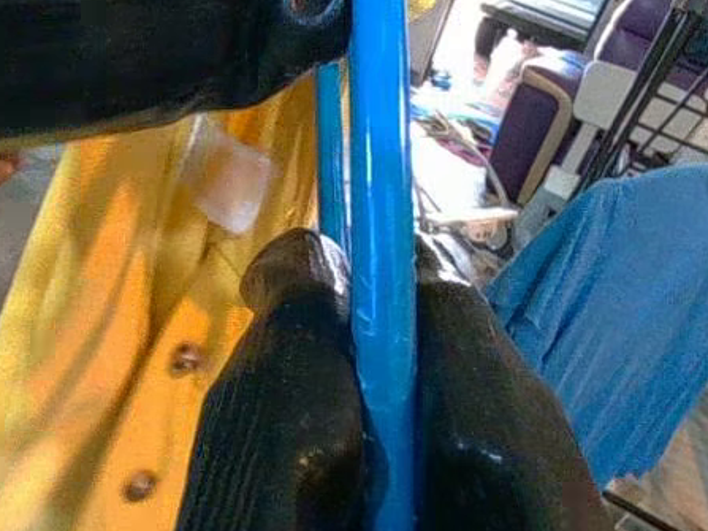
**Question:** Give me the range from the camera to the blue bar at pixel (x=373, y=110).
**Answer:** 2.7 in or so.

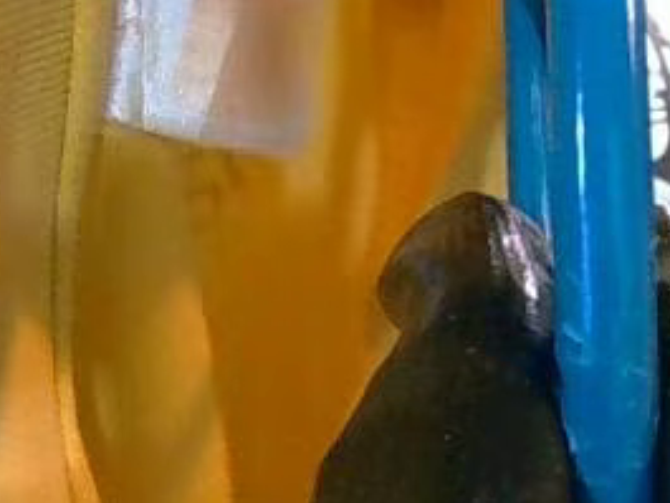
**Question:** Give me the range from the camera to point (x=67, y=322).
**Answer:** 6.4 in or so.

